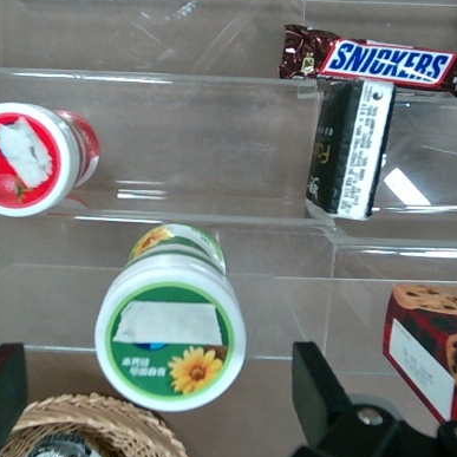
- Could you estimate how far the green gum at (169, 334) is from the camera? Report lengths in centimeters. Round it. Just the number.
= 16
